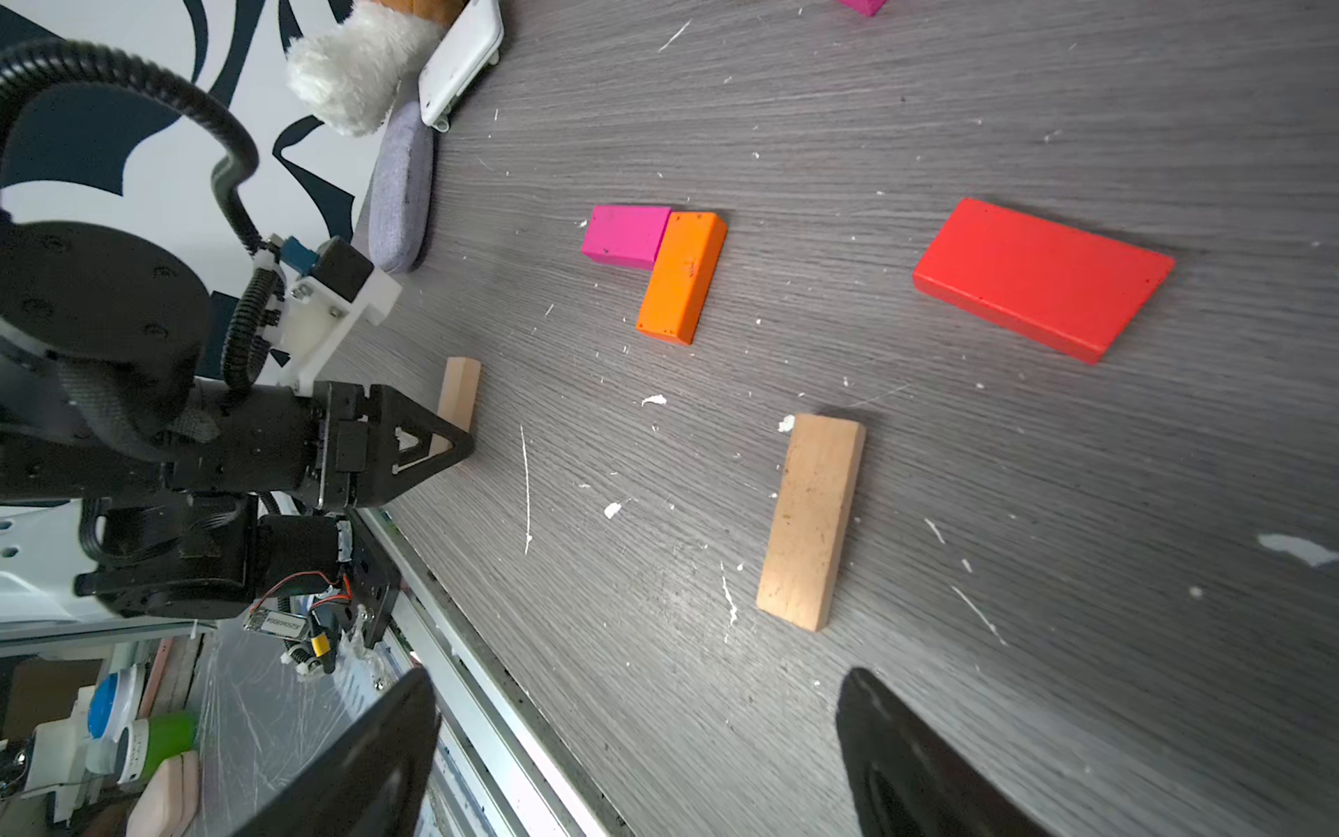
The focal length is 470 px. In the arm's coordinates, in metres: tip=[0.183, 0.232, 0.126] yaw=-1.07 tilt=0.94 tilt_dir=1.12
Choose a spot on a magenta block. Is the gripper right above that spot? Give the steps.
Magenta block: pixel (625, 231)
Going straight down, the gripper lands at: (819, 630)
Error right in the image ≈ -0.090 m
Error up in the image ≈ 0.190 m
Image right, in the arm's axes = (cos(yaw), sin(yaw)) = (cos(-1.07), sin(-1.07)) = (0.480, -0.877)
Image up, in the arm's axes = (-sin(yaw), cos(yaw)) = (0.877, 0.480)
Move = error right × image right + error up × image up = -0.090 × (0.480, -0.877) + 0.190 × (0.877, 0.480) = (0.123, 0.170) m
New position = tip + move = (0.183, 0.232) + (0.123, 0.170) = (0.306, 0.402) m
Distance to move = √(0.123² + 0.170²) = 0.210 m
Lined up (within 0.02 m)? 0.210 ≥ 0.02, so no
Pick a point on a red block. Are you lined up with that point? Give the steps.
Red block: pixel (1057, 283)
Going straight down, the gripper lands at: (819, 630)
Error right in the image ≈ 0.083 m
Error up in the image ≈ 0.103 m
Image right, in the arm's axes = (cos(yaw), sin(yaw)) = (cos(-1.07), sin(-1.07)) = (0.480, -0.877)
Image up, in the arm's axes = (-sin(yaw), cos(yaw)) = (0.877, 0.480)
Move = error right × image right + error up × image up = 0.083 × (0.480, -0.877) + 0.103 × (0.877, 0.480) = (0.130, -0.023) m
New position = tip + move = (0.183, 0.232) + (0.130, -0.023) = (0.313, 0.209) m
Distance to move = √(0.130² + (-0.023)²) = 0.132 m
Lined up (within 0.02 m)? 0.132 ≥ 0.02, so no
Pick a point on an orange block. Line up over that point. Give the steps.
Orange block: pixel (694, 231)
Going straight down, the gripper lands at: (819, 630)
Error right in the image ≈ -0.045 m
Error up in the image ≈ 0.172 m
Image right, in the arm's axes = (cos(yaw), sin(yaw)) = (cos(-1.07), sin(-1.07)) = (0.480, -0.877)
Image up, in the arm's axes = (-sin(yaw), cos(yaw)) = (0.877, 0.480)
Move = error right × image right + error up × image up = -0.045 × (0.480, -0.877) + 0.172 × (0.877, 0.480) = (0.129, 0.122) m
New position = tip + move = (0.183, 0.232) + (0.129, 0.122) = (0.312, 0.354) m
Distance to move = √(0.129² + 0.122²) = 0.178 m
Lined up before the move (within 0.02 m)? 0.178 ≥ 0.02, so no
